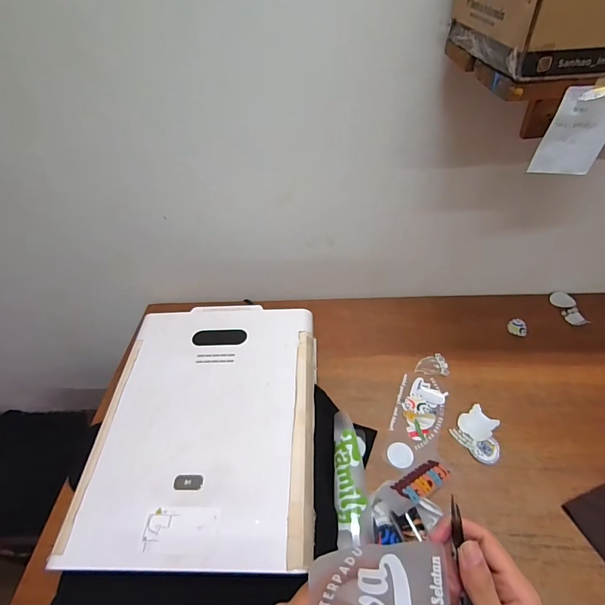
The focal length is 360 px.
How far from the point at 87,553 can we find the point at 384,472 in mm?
544

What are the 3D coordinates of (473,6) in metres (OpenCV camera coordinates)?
(0.242, -0.419, 0.514)

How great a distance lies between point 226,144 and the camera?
1022mm

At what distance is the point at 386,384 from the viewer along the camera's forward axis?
90.2 centimetres

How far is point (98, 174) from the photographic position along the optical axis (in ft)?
4.680

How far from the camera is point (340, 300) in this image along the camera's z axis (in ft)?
3.735

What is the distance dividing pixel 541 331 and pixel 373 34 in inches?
32.66

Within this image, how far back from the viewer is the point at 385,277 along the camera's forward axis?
3.532 ft

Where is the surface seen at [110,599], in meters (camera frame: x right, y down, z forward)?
(-0.311, 0.480, 0.587)

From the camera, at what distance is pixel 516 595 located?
10.16 inches

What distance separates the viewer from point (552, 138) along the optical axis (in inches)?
18.09

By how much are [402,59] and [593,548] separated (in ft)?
3.245

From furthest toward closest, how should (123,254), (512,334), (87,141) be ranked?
(123,254), (87,141), (512,334)

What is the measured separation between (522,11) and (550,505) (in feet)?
2.627

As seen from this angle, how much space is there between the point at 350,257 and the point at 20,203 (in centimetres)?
121.7

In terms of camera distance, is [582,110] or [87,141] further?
[87,141]

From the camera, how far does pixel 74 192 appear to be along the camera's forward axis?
144.0cm

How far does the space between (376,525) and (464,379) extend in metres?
0.410

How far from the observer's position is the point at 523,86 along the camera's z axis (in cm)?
42.2

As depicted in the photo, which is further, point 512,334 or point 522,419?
point 512,334

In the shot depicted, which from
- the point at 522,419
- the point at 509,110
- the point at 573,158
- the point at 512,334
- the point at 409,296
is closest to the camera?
the point at 573,158

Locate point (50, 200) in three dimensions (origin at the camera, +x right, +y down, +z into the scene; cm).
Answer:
(-96.9, -39.2, 140.0)

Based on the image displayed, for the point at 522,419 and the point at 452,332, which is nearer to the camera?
the point at 522,419
